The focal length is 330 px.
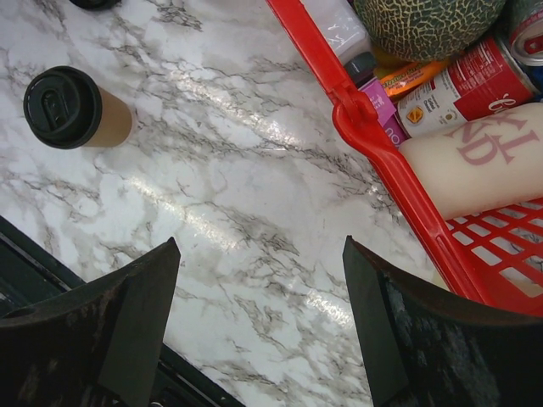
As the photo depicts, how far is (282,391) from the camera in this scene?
1.385ft

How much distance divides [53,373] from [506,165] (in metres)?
0.29

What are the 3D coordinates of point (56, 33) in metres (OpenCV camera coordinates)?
(-0.306, -0.242, 0.463)

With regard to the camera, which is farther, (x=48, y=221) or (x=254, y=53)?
(x=48, y=221)

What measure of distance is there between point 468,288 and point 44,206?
1.755 feet

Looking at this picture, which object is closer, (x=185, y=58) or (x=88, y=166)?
(x=185, y=58)

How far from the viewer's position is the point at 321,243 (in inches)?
15.97

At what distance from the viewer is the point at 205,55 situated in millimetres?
423

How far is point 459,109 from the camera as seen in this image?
292 mm

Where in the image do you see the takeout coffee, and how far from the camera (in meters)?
[83, 108], 0.343 meters

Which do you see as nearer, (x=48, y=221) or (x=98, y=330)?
(x=98, y=330)

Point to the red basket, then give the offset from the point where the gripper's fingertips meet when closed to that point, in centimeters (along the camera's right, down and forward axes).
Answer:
[377,165], offset (5.5, -3.8, 0.8)

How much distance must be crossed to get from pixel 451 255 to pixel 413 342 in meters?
0.09

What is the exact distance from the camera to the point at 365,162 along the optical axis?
1.287 feet

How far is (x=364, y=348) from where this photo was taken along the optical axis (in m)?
0.12

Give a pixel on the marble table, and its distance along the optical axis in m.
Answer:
(229,199), 0.425 m

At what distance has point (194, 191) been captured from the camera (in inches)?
17.06

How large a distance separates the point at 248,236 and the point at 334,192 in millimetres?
121

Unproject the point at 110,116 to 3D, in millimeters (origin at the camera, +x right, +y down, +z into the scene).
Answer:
(-186, -101, 378)

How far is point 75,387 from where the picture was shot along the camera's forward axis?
0.239ft
